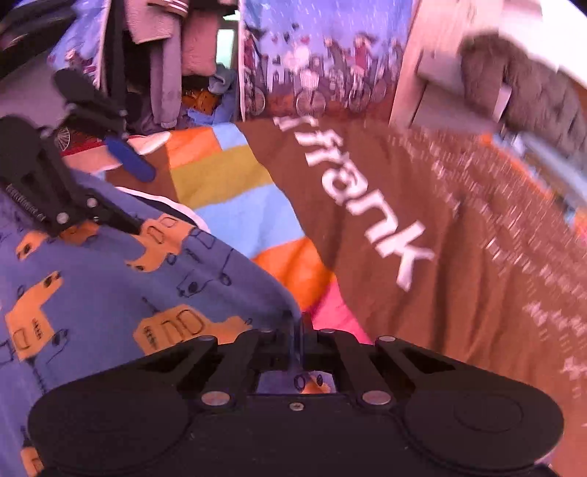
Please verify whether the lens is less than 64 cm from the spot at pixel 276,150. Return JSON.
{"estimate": true}
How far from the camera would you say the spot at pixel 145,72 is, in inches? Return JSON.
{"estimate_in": 21.7}
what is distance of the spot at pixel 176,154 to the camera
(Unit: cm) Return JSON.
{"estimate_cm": 23.5}
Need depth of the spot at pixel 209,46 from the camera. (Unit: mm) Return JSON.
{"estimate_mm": 579}
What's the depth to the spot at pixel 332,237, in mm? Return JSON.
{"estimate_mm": 222}
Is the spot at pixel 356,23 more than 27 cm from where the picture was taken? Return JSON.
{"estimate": true}
